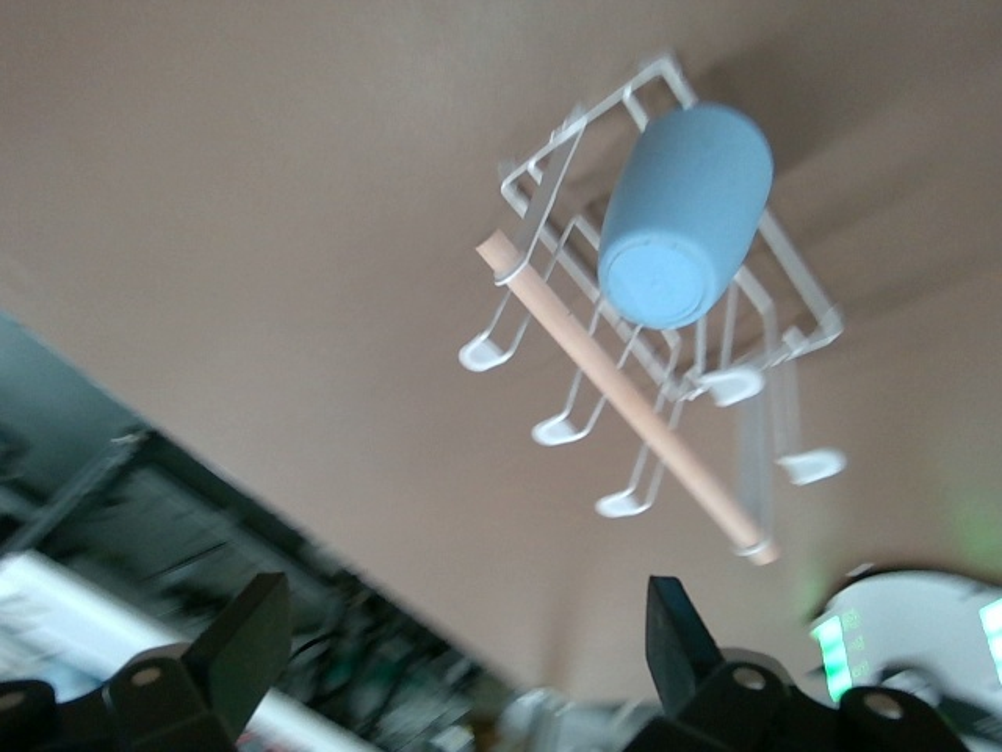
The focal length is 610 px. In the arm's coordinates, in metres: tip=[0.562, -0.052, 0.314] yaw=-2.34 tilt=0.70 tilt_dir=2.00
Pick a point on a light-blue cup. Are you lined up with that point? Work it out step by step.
Light-blue cup: pixel (684, 212)
Spot straight below the gripper: (628, 156)
Offset right in the image ≈ 0.040 m
Offset up in the image ≈ 0.039 m, after correcting for the viewing angle (in raw pixels, the point is below the landing spot)
Image right, in the arm's axes = (cos(yaw), sin(yaw)) = (cos(-2.34), sin(-2.34)) = (-0.696, -0.718)
Image up, in the arm's axes = (-sin(yaw), cos(yaw)) = (0.718, -0.696)
Move = offset right × image right + offset up × image up = 0.040 × (-0.696, -0.718) + 0.039 × (0.718, -0.696) = (0.000, -0.056) m
New position = tip + move = (0.562, -0.052) + (0.000, -0.056) = (0.562, -0.108) m
Distance to move = √(0.000² + (-0.056)²) = 0.056 m
Lined up (within 0.02 m)? 0.056 ≥ 0.02, so no
